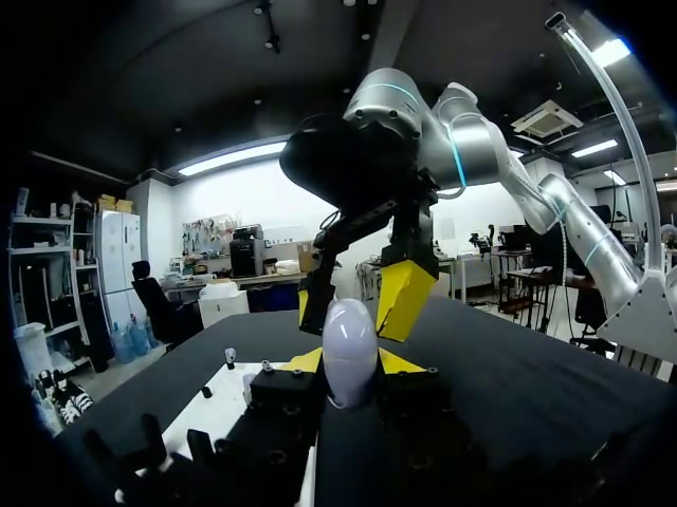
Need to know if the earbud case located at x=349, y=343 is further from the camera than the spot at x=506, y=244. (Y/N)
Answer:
N
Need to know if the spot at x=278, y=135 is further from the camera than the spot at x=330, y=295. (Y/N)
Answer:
Y
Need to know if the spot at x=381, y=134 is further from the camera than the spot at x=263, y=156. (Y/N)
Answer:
N
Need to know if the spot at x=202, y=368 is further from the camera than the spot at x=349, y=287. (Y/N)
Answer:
N
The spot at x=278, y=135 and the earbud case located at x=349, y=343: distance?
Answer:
That's roughly 3.35m.
